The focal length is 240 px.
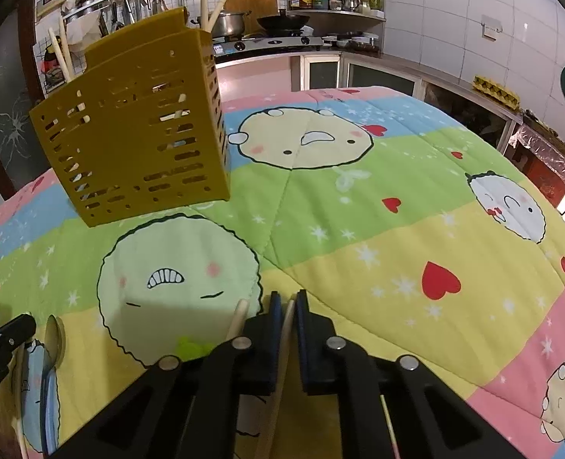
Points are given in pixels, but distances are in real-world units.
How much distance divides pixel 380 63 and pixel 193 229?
1377mm

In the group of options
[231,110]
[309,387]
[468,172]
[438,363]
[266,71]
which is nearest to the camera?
[309,387]

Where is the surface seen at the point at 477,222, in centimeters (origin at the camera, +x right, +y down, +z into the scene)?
(15.1, -0.7, 13.9)

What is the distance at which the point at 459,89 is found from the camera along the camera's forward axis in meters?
0.74

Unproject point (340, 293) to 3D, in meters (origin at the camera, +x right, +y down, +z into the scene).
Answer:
(0.031, 0.034, 0.121)

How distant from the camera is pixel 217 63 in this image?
82.5cm

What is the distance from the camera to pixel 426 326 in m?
0.10

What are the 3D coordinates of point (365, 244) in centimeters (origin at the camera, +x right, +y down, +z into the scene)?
(5.0, 0.9, 13.9)

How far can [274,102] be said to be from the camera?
0.985 feet

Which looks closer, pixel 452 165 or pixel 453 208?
pixel 453 208

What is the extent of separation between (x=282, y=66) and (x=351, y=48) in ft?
2.28

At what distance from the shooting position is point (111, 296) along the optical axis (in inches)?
4.79

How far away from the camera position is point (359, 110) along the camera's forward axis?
0.28m

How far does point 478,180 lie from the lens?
0.560ft

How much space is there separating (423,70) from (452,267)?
1348 mm

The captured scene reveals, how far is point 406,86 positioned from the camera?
0.97 metres

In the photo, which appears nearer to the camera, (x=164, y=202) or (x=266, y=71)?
(x=164, y=202)

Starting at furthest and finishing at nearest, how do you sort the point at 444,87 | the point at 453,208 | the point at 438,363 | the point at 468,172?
the point at 444,87 → the point at 468,172 → the point at 453,208 → the point at 438,363

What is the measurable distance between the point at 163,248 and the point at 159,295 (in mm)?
37

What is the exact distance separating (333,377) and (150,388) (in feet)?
0.19

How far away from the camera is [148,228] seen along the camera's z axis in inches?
6.35

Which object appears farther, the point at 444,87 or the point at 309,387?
the point at 444,87

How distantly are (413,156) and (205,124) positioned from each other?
0.19m
